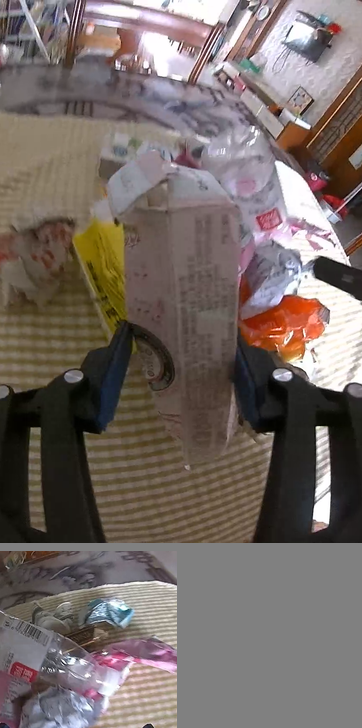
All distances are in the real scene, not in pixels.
what is distance between point [134, 586] and point [158, 672]
8.2 inches

what is distance between point [34, 724] and point [43, 658]
2.3 inches

what is distance between point [70, 658] and point [174, 723]
5.4 inches

10 inches — is point [34, 724] closer than that to the camera?
Yes

How far is point [134, 586] from me, looking through this camera?
14.2 inches

Tell me how far into the scene point [174, 723] sits, measured from the camera.
6.8 inches

